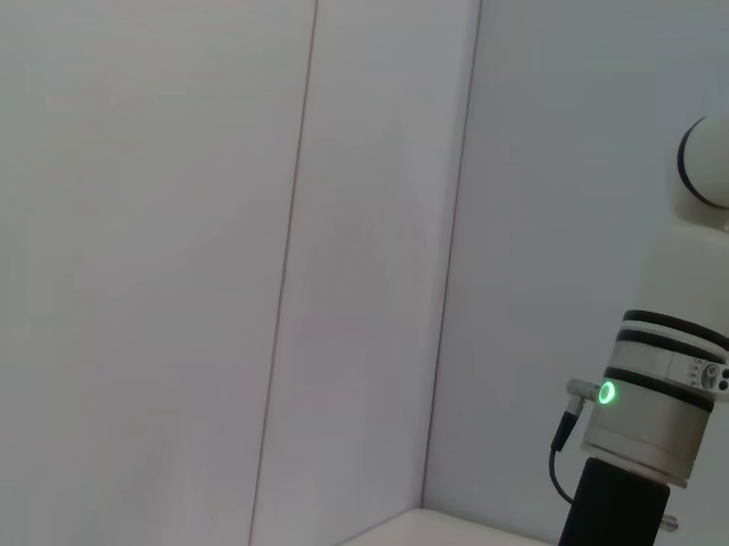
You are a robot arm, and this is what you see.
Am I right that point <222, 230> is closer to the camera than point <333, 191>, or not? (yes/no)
yes
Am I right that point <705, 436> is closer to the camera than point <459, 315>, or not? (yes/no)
yes
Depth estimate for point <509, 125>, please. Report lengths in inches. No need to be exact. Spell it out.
thirty-eight inches
